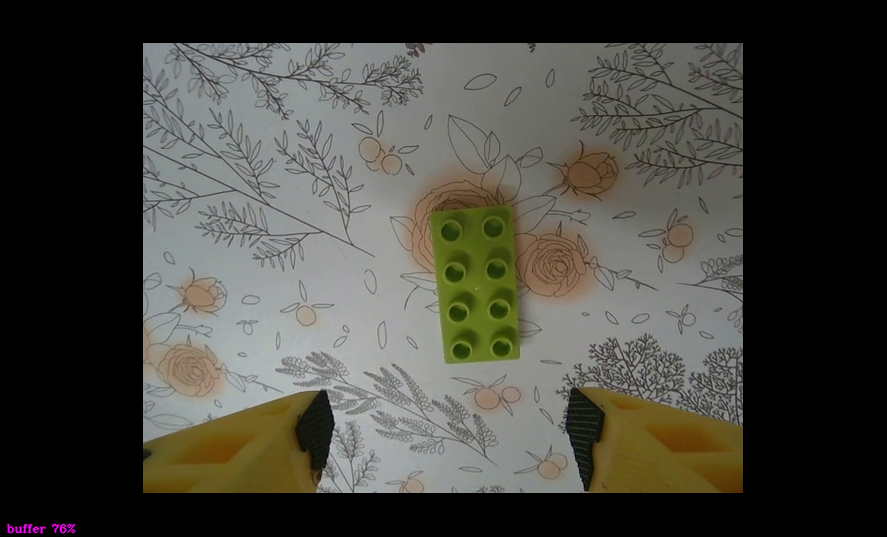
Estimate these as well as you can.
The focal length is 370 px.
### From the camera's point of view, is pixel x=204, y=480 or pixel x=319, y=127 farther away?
Farther: pixel x=319, y=127

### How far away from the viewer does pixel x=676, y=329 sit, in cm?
The camera is 15.6 centimetres from pixel x=676, y=329.

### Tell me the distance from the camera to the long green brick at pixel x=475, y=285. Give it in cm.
Maybe 14.6 centimetres.

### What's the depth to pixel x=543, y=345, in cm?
About 16.0 centimetres.

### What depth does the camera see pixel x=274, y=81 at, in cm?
Close to 14.3 centimetres.

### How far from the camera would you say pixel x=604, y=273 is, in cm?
15.2 centimetres, roughly.

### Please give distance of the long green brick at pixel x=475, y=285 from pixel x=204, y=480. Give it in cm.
That's roughly 10.6 centimetres.

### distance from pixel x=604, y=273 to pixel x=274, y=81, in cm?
approx 15.4 centimetres

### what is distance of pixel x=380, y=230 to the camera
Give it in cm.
Approximately 15.3 centimetres.

